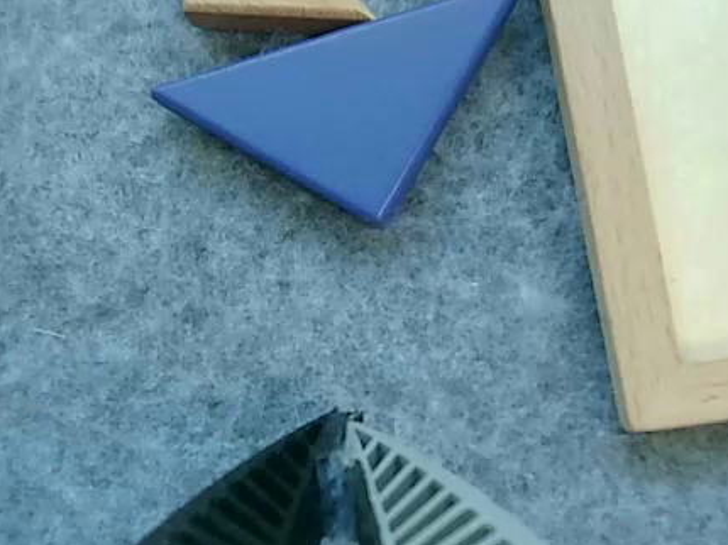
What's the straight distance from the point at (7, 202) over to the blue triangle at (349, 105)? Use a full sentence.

The direct distance between the point at (7, 202) and the blue triangle at (349, 105) works out to 2.6 inches.

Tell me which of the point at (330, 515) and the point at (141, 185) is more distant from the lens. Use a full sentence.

As for the point at (330, 515) and the point at (141, 185), the farther away is the point at (141, 185).

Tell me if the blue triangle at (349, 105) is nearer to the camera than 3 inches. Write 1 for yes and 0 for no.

0

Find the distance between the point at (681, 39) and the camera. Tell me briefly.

The scene depth at the point at (681, 39) is 5.1 inches.

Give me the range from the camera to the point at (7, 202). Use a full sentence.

As far as I can tell, the point at (7, 202) is 5.7 inches from the camera.

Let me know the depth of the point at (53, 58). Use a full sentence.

The range from the camera to the point at (53, 58) is 5.8 inches.

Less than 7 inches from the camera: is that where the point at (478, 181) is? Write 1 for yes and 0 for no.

1

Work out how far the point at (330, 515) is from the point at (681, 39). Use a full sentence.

The actual distance between the point at (330, 515) and the point at (681, 39) is close to 3.8 inches.

